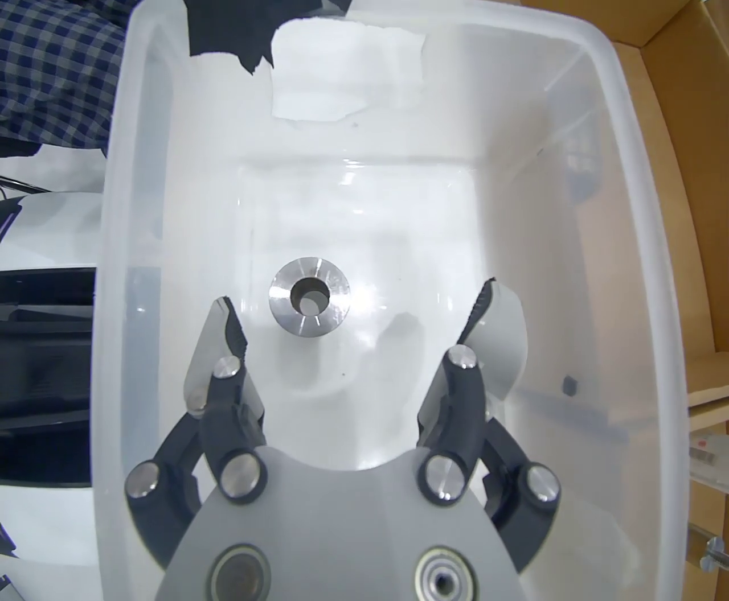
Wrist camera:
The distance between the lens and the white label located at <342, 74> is 12 cm.
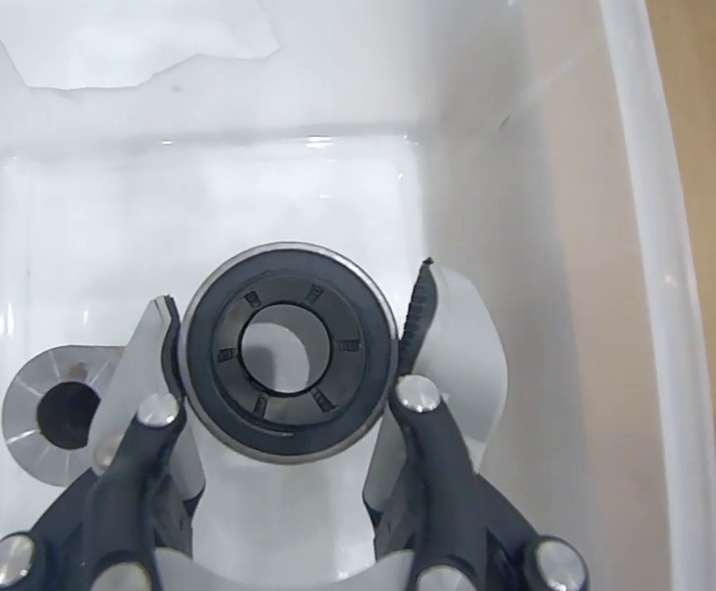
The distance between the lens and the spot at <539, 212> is 12 cm.
